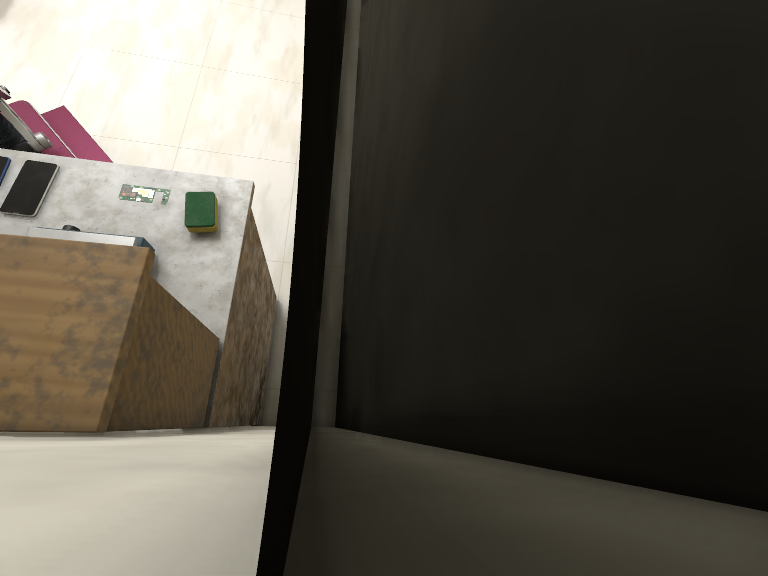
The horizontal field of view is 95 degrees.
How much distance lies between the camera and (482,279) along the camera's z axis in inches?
8.73

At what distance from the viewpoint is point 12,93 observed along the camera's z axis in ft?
5.799

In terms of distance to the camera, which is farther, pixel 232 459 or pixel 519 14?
pixel 519 14

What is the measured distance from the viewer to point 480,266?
0.226 metres

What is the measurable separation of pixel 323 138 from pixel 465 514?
0.073 meters

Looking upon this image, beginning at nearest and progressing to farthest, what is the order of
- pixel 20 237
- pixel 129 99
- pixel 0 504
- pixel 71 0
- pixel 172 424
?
pixel 0 504 < pixel 20 237 < pixel 172 424 < pixel 129 99 < pixel 71 0

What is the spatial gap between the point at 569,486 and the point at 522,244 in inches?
4.41

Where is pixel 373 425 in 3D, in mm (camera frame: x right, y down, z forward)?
(-17, 223, 569)

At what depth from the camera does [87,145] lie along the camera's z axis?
1.528 metres

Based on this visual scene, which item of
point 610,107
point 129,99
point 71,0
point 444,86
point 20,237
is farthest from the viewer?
point 71,0

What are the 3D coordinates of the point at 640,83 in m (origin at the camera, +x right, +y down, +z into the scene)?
(0.086, -0.068, 0.117)

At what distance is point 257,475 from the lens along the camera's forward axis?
0.115m

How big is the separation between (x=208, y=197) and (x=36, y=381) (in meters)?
0.593

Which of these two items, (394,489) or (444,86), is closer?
(394,489)

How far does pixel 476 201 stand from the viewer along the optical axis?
0.241m

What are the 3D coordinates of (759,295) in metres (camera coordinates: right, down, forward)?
(0.086, 0.002, 0.080)

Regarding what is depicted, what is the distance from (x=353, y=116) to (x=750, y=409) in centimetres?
233.4

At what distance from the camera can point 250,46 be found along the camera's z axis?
2180 millimetres

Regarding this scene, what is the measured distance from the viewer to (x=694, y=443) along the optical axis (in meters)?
0.091

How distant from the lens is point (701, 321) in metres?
0.092

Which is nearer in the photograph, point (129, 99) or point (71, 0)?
point (129, 99)

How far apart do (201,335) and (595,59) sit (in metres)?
0.678

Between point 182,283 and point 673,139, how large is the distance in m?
0.874
